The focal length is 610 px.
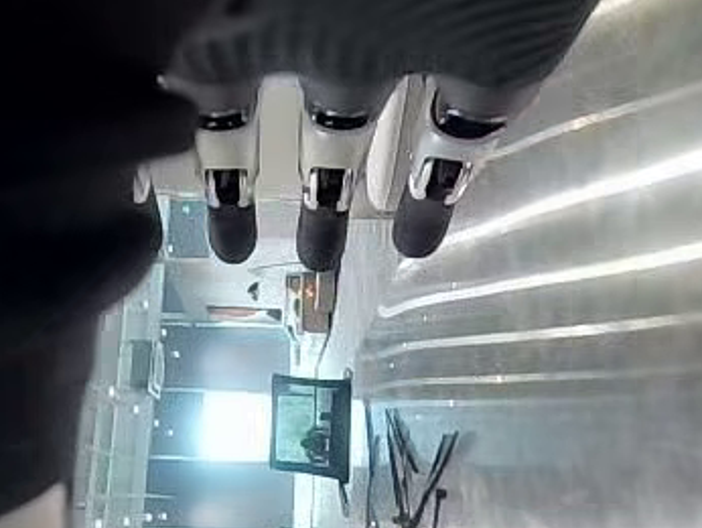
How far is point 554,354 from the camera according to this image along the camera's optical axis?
10.27 inches

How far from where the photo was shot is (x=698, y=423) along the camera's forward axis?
181mm

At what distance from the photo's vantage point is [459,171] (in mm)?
145

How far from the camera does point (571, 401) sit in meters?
0.245

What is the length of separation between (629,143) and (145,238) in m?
0.197

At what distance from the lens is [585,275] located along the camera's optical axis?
0.242m

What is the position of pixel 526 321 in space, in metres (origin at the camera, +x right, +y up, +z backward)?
(0.075, -0.027, -0.288)

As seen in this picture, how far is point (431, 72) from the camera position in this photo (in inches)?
3.78

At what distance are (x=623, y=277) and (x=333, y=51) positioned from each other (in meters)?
0.166

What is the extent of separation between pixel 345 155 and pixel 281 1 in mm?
83

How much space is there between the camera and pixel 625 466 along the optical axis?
0.685 feet

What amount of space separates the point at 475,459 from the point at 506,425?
4.8 cm

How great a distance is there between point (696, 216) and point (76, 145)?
0.181 meters

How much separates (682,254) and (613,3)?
90 millimetres

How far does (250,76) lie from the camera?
0.092m

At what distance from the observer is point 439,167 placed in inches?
5.74

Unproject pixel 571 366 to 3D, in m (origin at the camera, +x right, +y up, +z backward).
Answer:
(0.082, -0.040, -0.248)

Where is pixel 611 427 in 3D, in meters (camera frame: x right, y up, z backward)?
(0.086, -0.056, -0.219)
